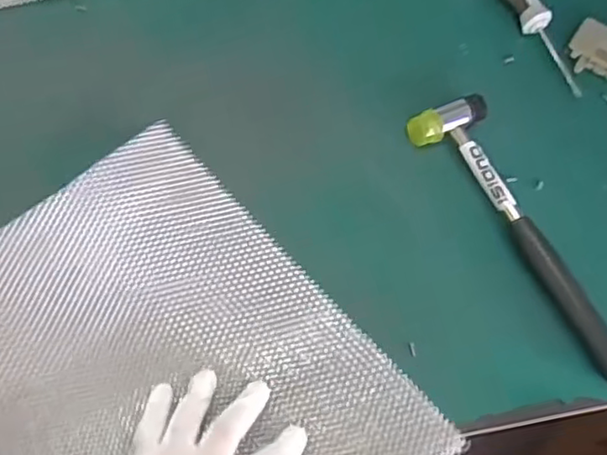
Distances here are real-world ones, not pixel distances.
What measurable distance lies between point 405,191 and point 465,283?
0.282 feet

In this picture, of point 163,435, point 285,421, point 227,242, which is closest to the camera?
point 163,435

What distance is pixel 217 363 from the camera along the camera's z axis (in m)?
0.433

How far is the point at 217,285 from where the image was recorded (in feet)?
1.507

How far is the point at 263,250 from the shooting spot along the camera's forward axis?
1.558 feet

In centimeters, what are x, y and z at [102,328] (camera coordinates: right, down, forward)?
(-14.5, 7.3, 42.7)

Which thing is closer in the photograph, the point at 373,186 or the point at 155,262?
the point at 155,262

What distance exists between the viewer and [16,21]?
0.525m

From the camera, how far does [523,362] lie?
49.0 cm

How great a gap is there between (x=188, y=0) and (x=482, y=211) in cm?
31.1

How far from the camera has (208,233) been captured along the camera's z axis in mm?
474

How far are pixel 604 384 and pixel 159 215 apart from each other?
343 mm

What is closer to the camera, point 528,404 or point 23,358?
point 23,358

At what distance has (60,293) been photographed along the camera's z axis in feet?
1.399

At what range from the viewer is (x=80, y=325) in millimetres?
423

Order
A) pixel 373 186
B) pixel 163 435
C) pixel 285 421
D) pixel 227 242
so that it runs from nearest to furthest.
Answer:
pixel 163 435, pixel 285 421, pixel 227 242, pixel 373 186

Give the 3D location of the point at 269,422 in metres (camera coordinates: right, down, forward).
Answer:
(-0.023, 0.134, 0.416)

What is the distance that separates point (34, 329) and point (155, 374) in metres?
0.092

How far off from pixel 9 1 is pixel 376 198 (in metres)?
0.353

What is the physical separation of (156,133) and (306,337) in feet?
0.658

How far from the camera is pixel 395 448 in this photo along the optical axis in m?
0.426

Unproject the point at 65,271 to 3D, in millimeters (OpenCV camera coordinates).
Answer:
(-175, 32, 434)

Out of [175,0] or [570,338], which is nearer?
[570,338]
